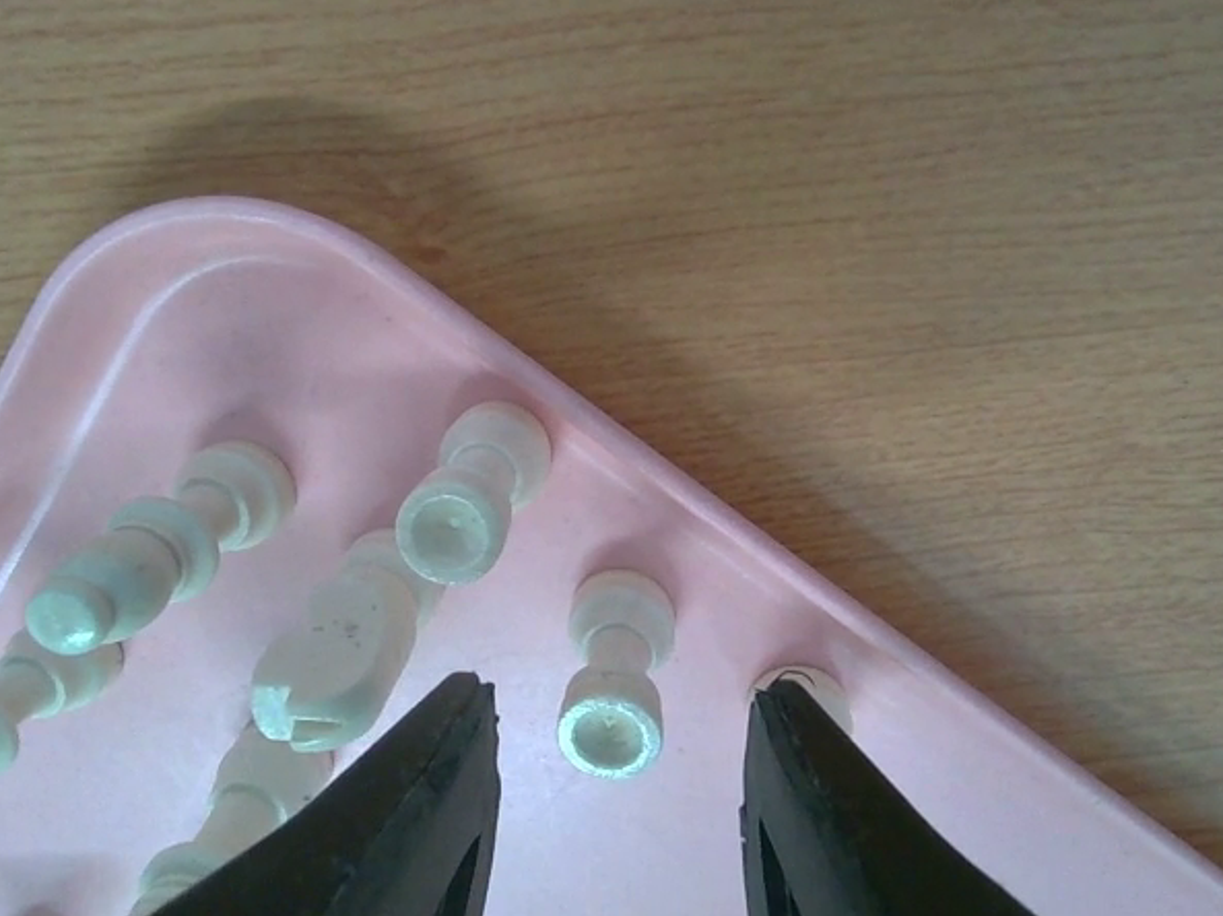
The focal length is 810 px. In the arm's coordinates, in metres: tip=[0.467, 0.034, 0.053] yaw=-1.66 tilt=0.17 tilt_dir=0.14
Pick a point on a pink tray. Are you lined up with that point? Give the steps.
Pink tray: pixel (203, 322)
Where the gripper would land: (630, 701)
Offset right in the image ≈ -0.066 m
Offset up in the image ≈ 0.042 m
Image right, in the arm's axes = (cos(yaw), sin(yaw)) = (cos(-1.66), sin(-1.66)) = (-0.089, -0.996)
Image up, in the arm's axes = (-sin(yaw), cos(yaw)) = (0.996, -0.089)
Move = offset right × image right + offset up × image up = -0.066 × (-0.089, -0.996) + 0.042 × (0.996, -0.089) = (0.048, 0.062) m
Goal = tip + move = (0.467, 0.034) + (0.048, 0.062) = (0.515, 0.096) m
Distance to move = √(0.048² + 0.062²) = 0.078 m
Lined up (within 0.02 m)? 0.078 ≥ 0.02, so no
